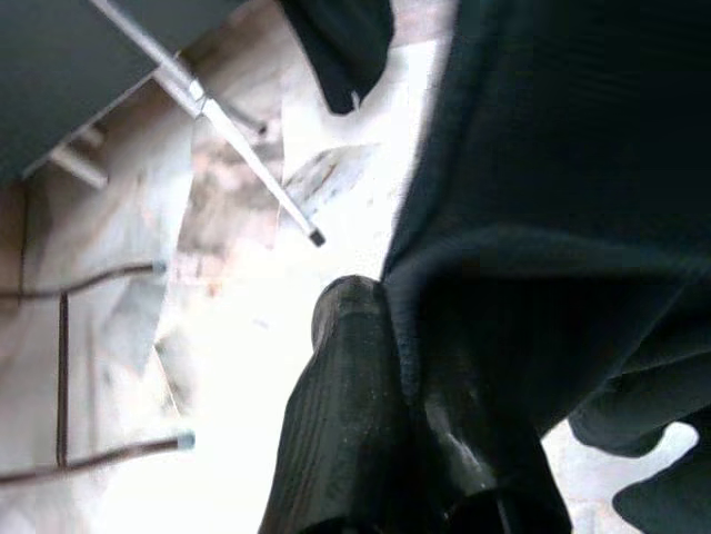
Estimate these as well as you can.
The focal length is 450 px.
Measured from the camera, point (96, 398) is 104 centimetres away.
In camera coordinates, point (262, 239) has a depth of 103 centimetres.
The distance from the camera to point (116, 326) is 112 centimetres.
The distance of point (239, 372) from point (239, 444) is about 14 centimetres.
